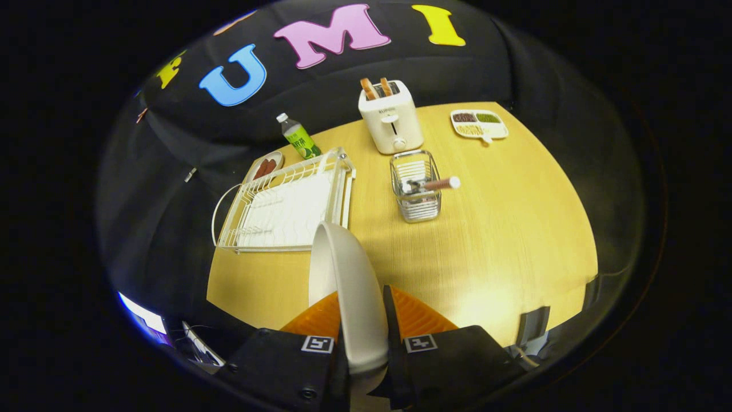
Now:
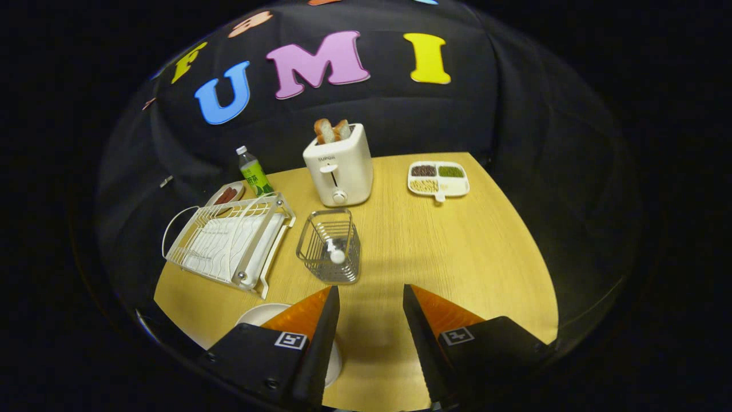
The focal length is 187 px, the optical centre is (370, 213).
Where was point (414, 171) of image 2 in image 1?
[456, 118]
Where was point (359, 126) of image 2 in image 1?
[398, 82]
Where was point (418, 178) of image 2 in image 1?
[462, 124]
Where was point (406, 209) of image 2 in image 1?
[460, 150]
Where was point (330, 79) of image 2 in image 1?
[352, 45]
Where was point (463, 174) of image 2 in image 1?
[498, 119]
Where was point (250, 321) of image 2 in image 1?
[342, 275]
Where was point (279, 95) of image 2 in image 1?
[300, 65]
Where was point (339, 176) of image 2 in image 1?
[399, 125]
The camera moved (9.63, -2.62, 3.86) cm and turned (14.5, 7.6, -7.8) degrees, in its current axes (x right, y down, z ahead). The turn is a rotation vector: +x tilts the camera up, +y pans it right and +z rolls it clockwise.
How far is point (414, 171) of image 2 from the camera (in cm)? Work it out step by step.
Same point in image 1: (456, 118)
Lens distortion: too large to triangulate
Estimated depth ~ 49.4 cm
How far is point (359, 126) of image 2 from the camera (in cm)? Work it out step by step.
Same point in image 1: (398, 82)
Lens distortion: too large to triangulate
Estimated depth ~ 44.5 cm
